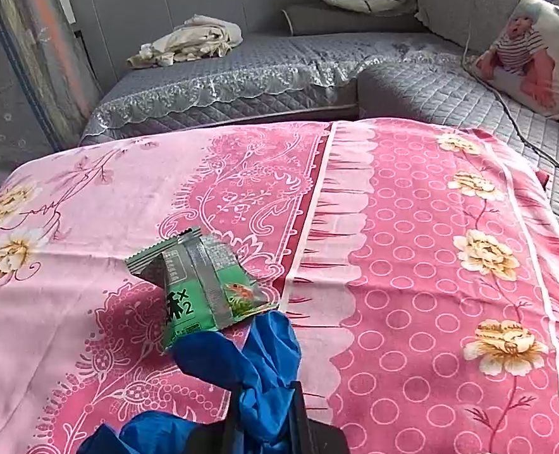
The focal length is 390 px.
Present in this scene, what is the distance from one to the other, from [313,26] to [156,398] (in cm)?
191.7

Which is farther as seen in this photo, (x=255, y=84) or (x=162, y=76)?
(x=162, y=76)

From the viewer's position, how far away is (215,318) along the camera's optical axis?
0.232m

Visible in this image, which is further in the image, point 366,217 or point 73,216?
point 73,216

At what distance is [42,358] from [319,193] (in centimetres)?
26.3

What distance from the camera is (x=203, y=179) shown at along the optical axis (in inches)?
15.37

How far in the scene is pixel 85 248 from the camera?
33.6 cm

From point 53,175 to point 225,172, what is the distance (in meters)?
0.281

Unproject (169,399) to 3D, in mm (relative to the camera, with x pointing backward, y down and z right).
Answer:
(-207, 101, -66)

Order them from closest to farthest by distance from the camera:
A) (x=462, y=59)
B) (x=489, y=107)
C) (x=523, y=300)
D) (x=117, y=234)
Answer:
(x=523, y=300)
(x=117, y=234)
(x=489, y=107)
(x=462, y=59)

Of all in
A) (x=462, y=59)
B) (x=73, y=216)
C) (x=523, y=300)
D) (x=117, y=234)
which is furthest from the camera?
(x=462, y=59)

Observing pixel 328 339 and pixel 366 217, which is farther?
pixel 366 217

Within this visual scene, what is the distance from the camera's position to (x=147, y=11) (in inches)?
73.71

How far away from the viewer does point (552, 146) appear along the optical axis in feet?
2.271

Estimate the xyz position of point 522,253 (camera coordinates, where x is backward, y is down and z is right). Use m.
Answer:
(-0.255, 0.012, 0.185)

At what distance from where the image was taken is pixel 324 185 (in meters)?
0.347

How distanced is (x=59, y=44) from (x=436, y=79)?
1.599 meters

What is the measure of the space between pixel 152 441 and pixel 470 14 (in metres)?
1.848

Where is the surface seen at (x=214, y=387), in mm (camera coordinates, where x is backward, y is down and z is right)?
(-209, 92, -38)

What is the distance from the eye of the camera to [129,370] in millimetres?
228

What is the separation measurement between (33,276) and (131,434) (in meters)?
0.285

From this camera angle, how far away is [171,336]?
22.6 cm

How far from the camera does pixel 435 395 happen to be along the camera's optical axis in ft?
0.584
